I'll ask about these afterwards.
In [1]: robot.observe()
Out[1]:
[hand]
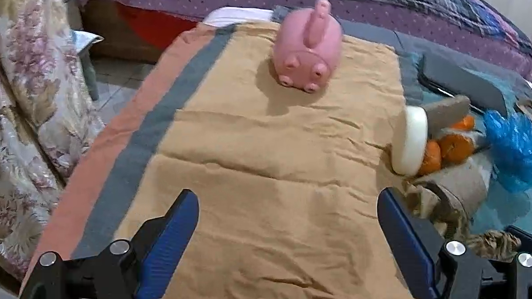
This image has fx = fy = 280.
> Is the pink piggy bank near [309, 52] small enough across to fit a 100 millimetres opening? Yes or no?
yes
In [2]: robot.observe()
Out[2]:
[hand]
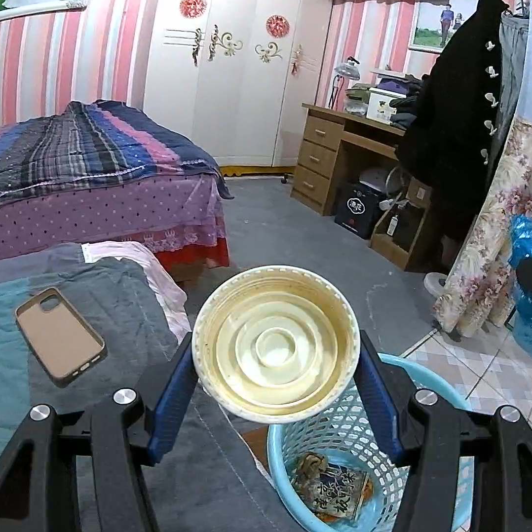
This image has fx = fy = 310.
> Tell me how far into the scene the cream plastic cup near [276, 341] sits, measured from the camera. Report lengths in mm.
115
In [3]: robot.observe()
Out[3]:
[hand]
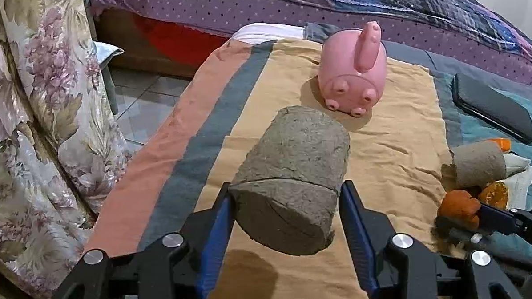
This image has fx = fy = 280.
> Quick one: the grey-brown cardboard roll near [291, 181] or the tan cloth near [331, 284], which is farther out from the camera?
tan cloth
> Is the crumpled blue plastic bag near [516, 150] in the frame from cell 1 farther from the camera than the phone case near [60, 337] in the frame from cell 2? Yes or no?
no
